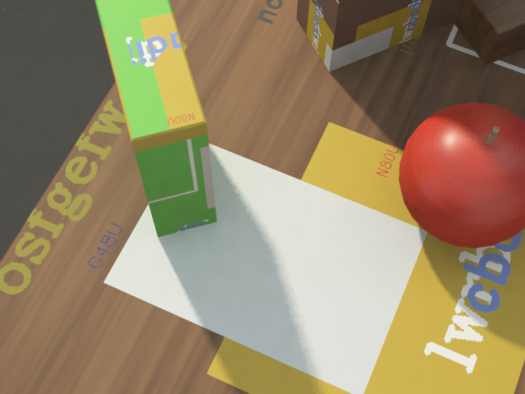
Q: distance the box at <161, 112> and point <167, 153>
Roughly is fine. Answer in a sentence.
A: My estimate is 2 centimeters.
Q: distance point <233, 180> and point <125, 70>
Roughly is fine. Answer in a sentence.
A: My estimate is 10 centimeters.
Q: distance point <523, 185> and point <76, 339>
Roughly is fine. Answer in a sentence.
A: My estimate is 20 centimeters.
Q: distance point <472, 370> and point <408, 33>
Roughly is fine. Answer in a sentence.
A: My estimate is 17 centimeters.
Q: What's the camera's distance to the box at <161, 112>? Roughly is fine. Tell me briefly.
A: Roughly 30 centimeters.
Q: Camera distance of point <233, 180>? Roughly is fine. Tell me briefly.
A: Around 39 centimeters.
Q: From the camera, how far is point <125, 70>? Roughly is fine. Answer in a sentence.
A: Point <125, 70> sits about 31 centimeters away.
